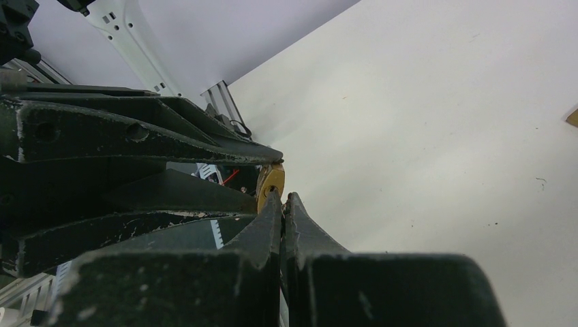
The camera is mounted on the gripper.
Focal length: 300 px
What distance is the spot at pixel [136, 218] from the camera at (centimetres)? Roughly is fine. Say it as you would aloud.
Fifteen centimetres.

Less than 5.2 centimetres from the camera: is that where the spot at pixel [37, 238] is? Return a boolean.
False

Is the camera closer to the spot at pixel [400, 202] than to the spot at pixel [73, 113]? Return a boolean.
False

Of the spot at pixel [493, 157] and the spot at pixel [454, 106], which sits deeper in the scene?
The spot at pixel [454, 106].

the depth at the spot at pixel [317, 193] (centimetres)? Roughly is fine. Say it as you would aloud.
Forty-eight centimetres.

Work out how far the spot at pixel [400, 202] is from the spot at pixel [493, 157]. (Unit: centimetres) Roughly is fine. Say it as you would aloud.
Fourteen centimetres.

